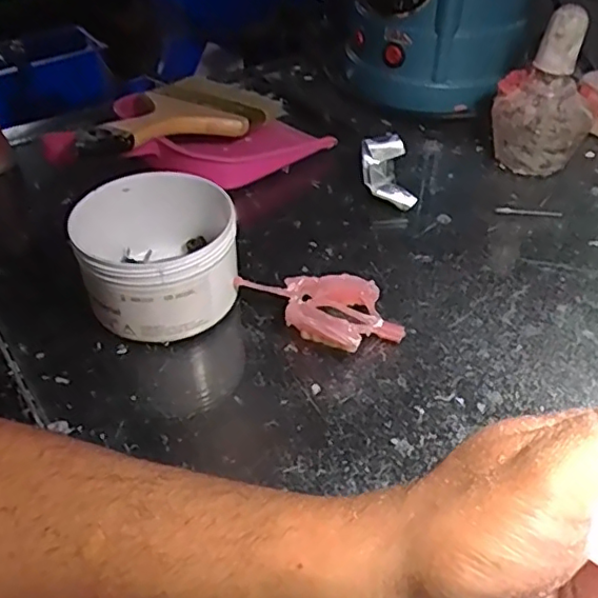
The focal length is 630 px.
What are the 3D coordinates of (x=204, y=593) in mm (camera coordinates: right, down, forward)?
(-30, 93, 200)

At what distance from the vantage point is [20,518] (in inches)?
8.55

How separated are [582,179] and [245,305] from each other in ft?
0.989

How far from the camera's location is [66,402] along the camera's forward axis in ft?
1.104

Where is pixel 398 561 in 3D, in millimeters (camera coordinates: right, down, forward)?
(29, 77, 185)

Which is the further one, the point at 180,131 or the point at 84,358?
the point at 180,131

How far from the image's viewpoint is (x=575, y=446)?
18.1 cm

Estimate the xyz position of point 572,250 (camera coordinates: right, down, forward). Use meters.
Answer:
(0.189, -0.034, 0.438)

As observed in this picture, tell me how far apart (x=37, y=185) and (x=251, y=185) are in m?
0.166

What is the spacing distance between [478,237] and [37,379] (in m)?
0.302

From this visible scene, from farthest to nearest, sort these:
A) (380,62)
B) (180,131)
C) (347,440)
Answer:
1. (380,62)
2. (180,131)
3. (347,440)

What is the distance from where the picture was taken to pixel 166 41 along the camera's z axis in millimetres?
874

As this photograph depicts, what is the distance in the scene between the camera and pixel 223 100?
53.0 cm

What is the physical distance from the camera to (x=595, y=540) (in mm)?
189

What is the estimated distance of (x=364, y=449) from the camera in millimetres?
318

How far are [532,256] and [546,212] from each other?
61 millimetres

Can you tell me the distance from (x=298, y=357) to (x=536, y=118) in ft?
0.879

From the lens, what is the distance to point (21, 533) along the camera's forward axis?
21.4 cm

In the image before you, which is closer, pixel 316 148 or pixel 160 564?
pixel 160 564

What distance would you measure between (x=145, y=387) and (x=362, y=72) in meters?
0.390

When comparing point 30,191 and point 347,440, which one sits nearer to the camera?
point 347,440

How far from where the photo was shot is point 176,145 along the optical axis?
0.482 meters

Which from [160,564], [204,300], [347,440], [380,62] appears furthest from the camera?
[380,62]
